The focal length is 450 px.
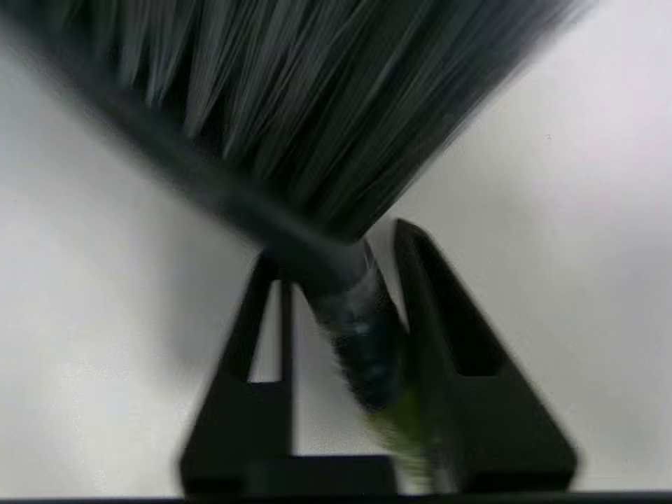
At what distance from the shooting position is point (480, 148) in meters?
0.133

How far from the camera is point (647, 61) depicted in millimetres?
135

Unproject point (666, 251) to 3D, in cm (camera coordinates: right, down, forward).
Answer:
(9.8, 0.0, 13.8)

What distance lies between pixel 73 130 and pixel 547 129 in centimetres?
13.6

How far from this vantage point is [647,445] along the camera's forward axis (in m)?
0.139

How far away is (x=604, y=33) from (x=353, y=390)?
127mm

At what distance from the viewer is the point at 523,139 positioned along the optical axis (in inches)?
5.26

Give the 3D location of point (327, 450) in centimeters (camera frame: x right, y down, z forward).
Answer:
(-0.3, 6.1, 13.8)

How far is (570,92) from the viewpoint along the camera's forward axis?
0.134 m

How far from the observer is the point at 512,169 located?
0.439ft

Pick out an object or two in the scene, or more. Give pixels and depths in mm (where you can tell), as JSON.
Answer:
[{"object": "brush", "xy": [351, 314], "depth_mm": 127}, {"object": "dark grey bristles", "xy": [294, 105]}]

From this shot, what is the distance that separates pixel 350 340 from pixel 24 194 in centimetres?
10.1

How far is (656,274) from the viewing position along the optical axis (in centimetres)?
13.8

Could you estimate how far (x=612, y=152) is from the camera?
136mm
